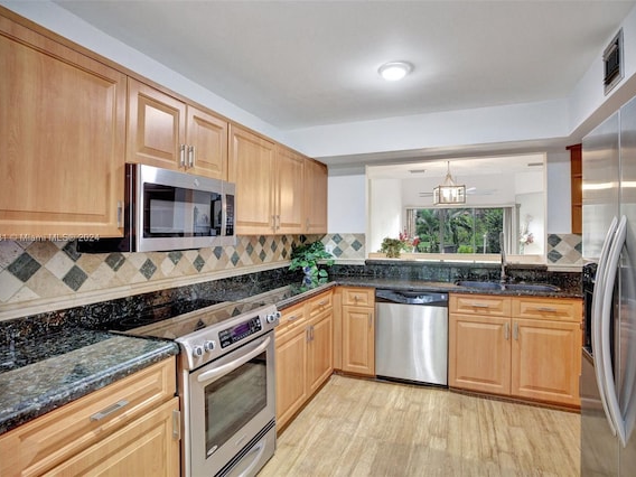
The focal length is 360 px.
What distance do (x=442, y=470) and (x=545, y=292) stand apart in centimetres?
158

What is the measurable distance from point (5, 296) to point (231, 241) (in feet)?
3.61

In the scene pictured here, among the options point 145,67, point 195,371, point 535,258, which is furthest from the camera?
point 535,258

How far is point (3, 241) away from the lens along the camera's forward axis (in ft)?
4.88

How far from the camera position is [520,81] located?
247 cm

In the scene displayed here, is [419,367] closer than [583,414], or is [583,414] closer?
[583,414]

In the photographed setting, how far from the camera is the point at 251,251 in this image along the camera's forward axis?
10.4 ft

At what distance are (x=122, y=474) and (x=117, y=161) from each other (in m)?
1.24

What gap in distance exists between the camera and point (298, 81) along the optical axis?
8.10 ft

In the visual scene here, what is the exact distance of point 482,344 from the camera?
2978mm

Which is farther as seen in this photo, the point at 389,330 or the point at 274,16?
the point at 389,330

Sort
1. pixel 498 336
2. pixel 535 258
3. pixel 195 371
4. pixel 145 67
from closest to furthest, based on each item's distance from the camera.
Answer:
pixel 195 371, pixel 145 67, pixel 498 336, pixel 535 258

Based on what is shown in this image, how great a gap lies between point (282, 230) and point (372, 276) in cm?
128

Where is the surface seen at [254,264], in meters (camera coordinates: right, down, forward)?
(-0.57, 0.24, 3.23)

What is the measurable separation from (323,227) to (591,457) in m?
2.81

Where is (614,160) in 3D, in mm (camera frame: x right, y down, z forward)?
(1049, -276, 1278)

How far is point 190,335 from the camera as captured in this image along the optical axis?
1564 millimetres

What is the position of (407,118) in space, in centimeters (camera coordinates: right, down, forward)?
(79, -107, 319)

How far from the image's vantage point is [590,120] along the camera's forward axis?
2385mm

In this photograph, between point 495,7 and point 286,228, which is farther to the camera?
point 286,228

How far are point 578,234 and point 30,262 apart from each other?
391cm

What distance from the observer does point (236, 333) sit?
182 centimetres

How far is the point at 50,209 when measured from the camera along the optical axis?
52.8 inches
